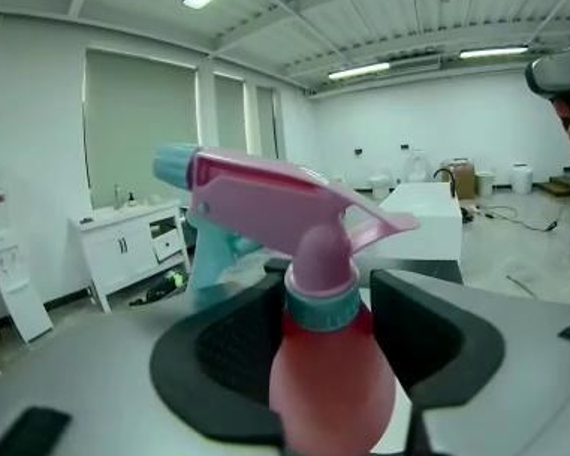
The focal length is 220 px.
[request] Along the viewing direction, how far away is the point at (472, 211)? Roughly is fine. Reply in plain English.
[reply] 9 ft from the camera.
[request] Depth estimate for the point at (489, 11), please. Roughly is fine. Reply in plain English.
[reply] The point at (489, 11) sits about 4 ft away.
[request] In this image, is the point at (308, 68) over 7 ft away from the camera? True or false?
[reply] true
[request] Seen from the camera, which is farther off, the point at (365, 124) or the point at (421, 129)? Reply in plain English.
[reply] The point at (365, 124) is the more distant one.
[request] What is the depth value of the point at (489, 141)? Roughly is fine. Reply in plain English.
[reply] The point at (489, 141) sits about 10 ft away.
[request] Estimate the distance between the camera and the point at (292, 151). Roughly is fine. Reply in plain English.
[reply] It's roughly 15 ft from the lens.
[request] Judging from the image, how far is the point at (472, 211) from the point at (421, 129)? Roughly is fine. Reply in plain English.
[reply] Close to 7 ft.
